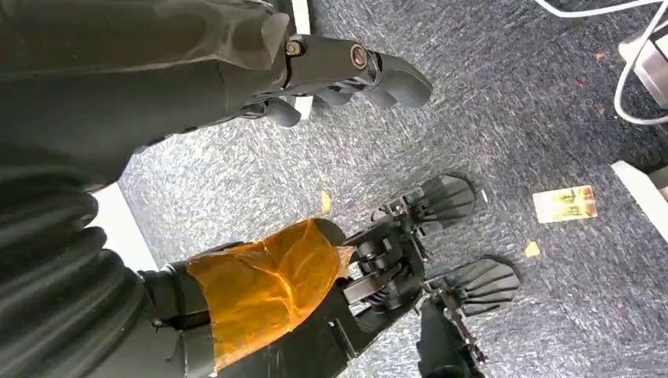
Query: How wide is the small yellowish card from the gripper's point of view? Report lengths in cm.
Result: 6.1
